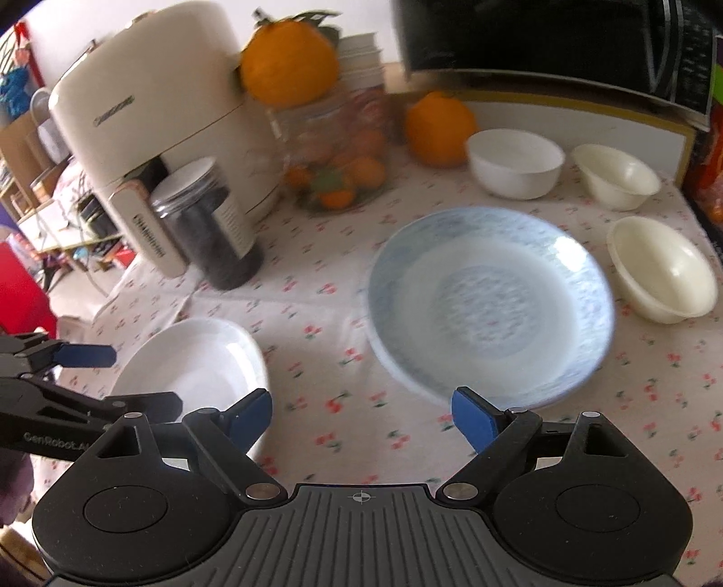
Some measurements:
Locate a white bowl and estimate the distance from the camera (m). [515, 163], 0.342 meters
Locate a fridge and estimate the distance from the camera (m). I can't spot any fridge.
